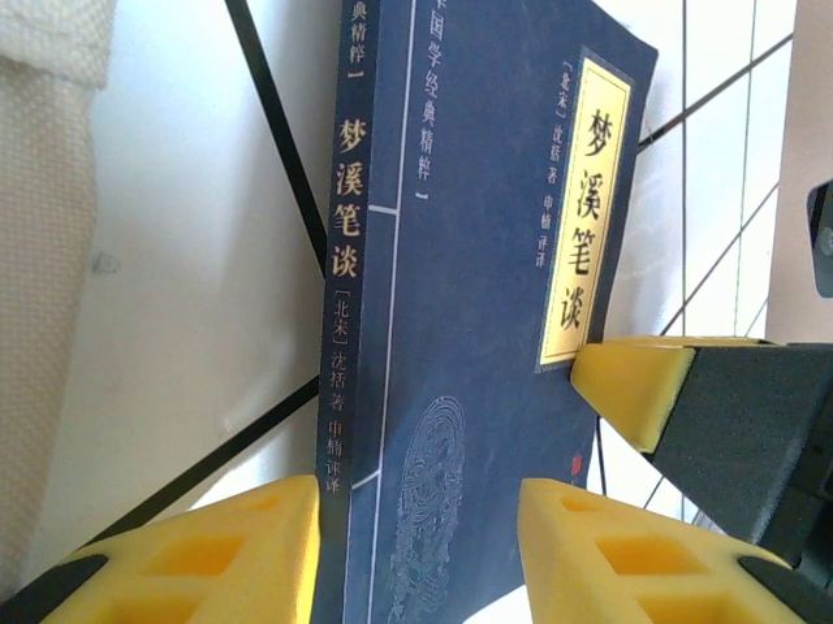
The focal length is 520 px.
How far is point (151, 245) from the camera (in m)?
0.082
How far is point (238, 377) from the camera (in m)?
0.097
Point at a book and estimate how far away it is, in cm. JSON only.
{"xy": [490, 116], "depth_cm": 11.4}
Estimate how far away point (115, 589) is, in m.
0.059
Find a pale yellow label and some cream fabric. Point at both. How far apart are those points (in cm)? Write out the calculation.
Pale yellow label: at (603, 91), depth ≈ 15.3 cm
Cream fabric: at (54, 39), depth ≈ 6.5 cm
Gap across the image ≈ 10.7 cm
Depth gap = 15.3 - 6.5 = 8.8 cm
Total distance = √(gap across the image² + depth gap²) = √(10.7² + 8.8²) = 13.9 cm
